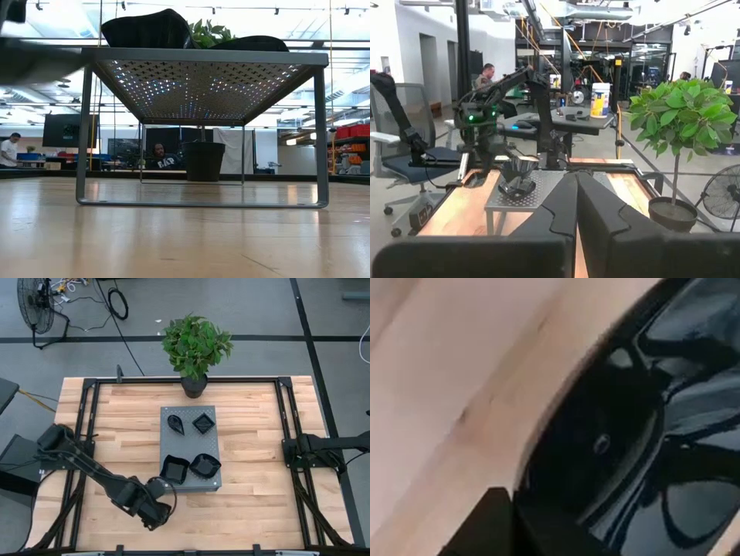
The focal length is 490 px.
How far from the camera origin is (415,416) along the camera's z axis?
20.1 cm

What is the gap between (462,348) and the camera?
0.656 ft

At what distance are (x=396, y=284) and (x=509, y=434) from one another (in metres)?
0.08

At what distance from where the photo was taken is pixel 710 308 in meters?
0.11

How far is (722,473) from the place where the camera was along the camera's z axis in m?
0.13

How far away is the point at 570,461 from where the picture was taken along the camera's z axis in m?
0.11

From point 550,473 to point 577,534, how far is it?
0.02 meters

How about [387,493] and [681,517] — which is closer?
[681,517]

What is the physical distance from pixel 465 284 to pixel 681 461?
0.384 feet

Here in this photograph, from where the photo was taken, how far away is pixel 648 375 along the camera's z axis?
11.0 cm

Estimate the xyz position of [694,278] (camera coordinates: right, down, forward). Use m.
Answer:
(0.027, -0.028, 0.106)

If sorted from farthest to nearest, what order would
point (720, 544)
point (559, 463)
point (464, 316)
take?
point (720, 544), point (464, 316), point (559, 463)

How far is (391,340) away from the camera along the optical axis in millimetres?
192

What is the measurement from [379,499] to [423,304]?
0.283ft

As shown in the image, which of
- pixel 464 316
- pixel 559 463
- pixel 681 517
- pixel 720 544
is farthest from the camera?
pixel 720 544

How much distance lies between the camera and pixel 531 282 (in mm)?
201

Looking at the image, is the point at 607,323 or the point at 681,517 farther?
the point at 607,323

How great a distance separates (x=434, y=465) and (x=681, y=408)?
12.5 centimetres

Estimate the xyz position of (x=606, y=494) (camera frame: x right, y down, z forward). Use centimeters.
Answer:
(1.1, 1.7, 11.3)

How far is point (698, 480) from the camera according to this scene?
125 millimetres

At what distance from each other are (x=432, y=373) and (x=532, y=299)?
0.167 feet

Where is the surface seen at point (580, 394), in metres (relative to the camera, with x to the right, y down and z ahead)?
(0.005, -0.005, 0.105)
